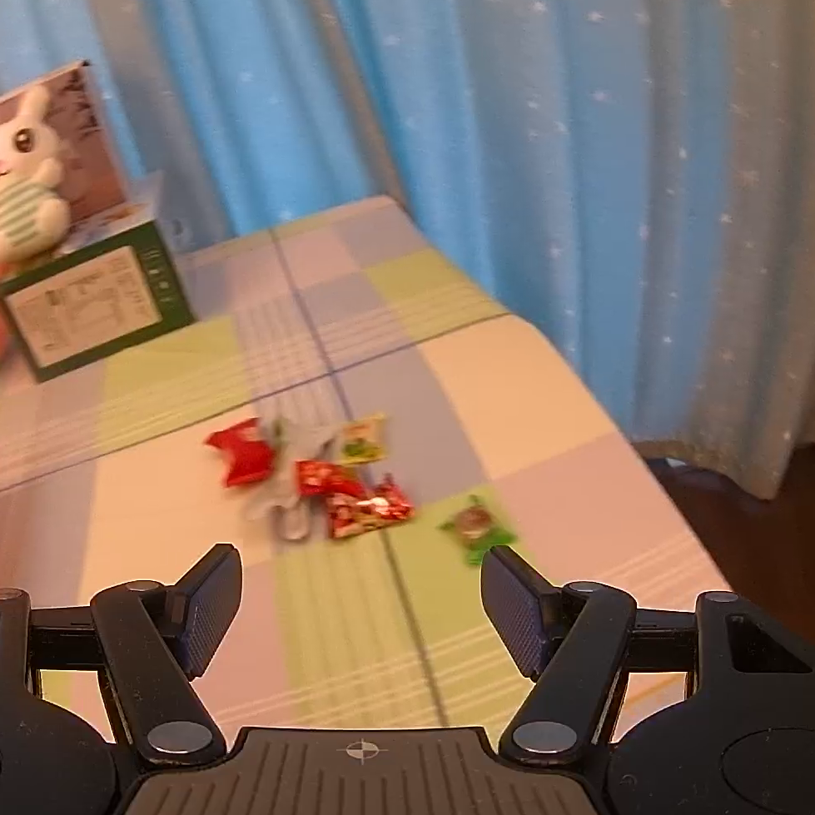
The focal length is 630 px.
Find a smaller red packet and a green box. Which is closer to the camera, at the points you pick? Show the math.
Smaller red packet: at (319, 477), depth: about 40.8 cm
Green box: at (106, 292), depth: about 61.8 cm
Depths: 40.8 < 61.8
Closer to the camera: smaller red packet
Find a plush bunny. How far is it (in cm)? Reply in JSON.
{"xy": [13, 168], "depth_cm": 55.6}
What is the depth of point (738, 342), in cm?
102.3
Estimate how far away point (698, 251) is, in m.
0.94
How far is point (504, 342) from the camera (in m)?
0.51
